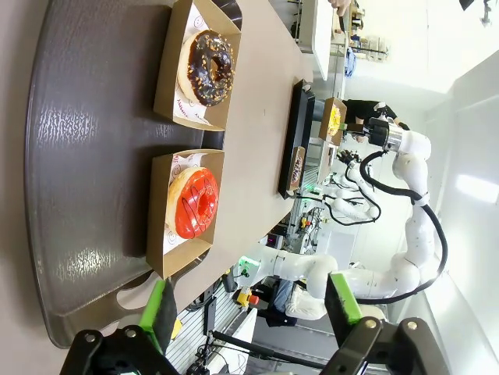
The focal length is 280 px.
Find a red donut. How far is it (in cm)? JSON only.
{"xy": [192, 191], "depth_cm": 32.7}
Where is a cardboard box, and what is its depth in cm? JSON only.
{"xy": [217, 21], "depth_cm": 30.1}
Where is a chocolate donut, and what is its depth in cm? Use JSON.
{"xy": [205, 73], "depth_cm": 29.2}
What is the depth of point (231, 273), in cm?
97.2
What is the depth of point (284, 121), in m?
0.794
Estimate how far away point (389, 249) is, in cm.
413.7
